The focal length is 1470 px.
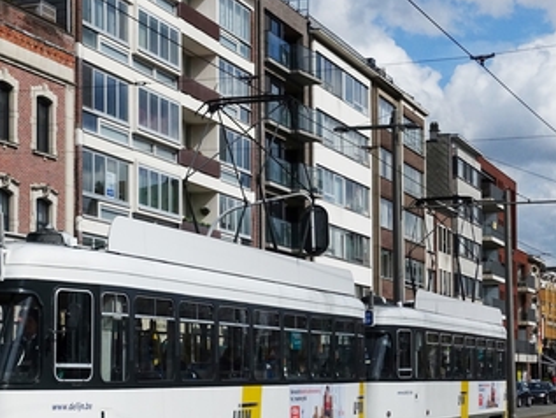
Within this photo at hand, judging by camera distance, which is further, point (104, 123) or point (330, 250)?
point (330, 250)

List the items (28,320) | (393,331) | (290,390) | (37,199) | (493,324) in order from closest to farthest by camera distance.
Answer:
1. (28,320)
2. (290,390)
3. (393,331)
4. (493,324)
5. (37,199)

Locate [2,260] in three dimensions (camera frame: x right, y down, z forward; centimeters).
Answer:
(-268, 50, 1425)

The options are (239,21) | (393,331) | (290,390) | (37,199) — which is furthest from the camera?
(239,21)

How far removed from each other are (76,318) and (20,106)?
93.7 feet

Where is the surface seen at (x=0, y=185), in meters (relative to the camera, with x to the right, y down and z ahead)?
(-7.82, -0.67, 41.38)

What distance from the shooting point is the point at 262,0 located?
60777 mm

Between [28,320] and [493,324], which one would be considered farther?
[493,324]

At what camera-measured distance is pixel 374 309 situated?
27172mm

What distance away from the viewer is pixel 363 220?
72.3 metres

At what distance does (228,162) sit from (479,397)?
25011 mm

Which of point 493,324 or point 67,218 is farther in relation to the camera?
point 67,218

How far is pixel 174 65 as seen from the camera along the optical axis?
51700mm

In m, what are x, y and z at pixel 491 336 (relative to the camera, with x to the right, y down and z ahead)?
(5.08, 3.02, 34.92)

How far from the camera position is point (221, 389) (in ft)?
59.6

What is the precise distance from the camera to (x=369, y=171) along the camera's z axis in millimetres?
74302

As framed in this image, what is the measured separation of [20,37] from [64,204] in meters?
5.30

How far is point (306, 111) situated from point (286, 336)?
44986 mm

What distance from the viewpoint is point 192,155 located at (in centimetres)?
5270

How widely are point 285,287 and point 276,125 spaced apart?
41513 mm

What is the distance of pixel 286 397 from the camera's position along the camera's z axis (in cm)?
2051

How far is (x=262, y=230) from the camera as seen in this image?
5919 cm

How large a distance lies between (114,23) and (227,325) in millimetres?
30356
